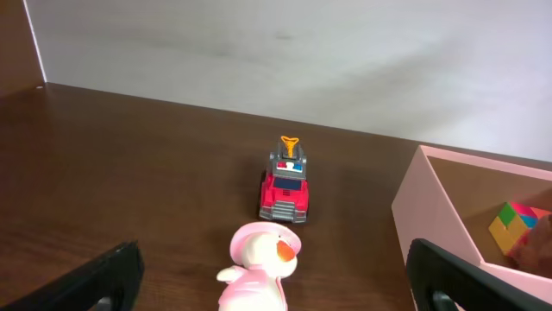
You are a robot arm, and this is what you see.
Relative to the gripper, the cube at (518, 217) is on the right.
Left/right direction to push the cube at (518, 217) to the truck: left.
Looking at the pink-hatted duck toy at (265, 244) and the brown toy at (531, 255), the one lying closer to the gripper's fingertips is the pink-hatted duck toy.
